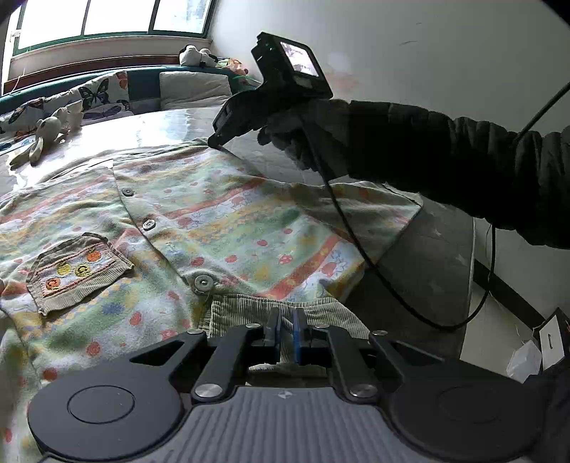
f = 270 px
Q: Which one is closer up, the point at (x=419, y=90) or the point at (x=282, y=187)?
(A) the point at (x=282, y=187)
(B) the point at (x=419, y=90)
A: (A) the point at (x=282, y=187)
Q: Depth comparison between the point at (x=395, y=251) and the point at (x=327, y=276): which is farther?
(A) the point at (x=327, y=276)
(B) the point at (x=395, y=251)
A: (B) the point at (x=395, y=251)
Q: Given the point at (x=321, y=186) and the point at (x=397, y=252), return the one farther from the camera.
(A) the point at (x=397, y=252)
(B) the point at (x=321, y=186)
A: (B) the point at (x=321, y=186)
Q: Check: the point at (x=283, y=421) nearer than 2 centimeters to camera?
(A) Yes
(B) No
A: (B) No
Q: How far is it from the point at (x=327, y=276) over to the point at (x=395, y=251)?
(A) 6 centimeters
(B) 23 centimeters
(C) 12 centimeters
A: (C) 12 centimeters
